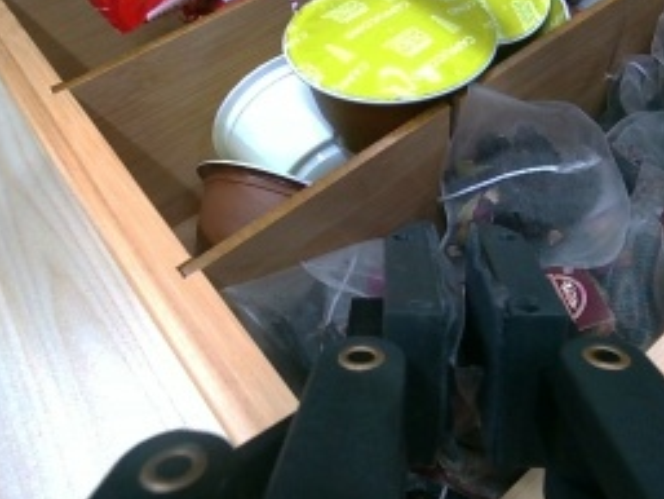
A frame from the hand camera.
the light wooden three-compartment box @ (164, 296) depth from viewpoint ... 11.1 centimeters
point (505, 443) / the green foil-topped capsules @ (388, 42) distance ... 9.5 centimeters
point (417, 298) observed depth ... 7.5 centimeters
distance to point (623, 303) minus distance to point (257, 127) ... -5.2 centimeters
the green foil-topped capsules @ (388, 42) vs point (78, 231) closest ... the green foil-topped capsules @ (388, 42)
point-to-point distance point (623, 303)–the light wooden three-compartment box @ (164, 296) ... 9.3 centimeters
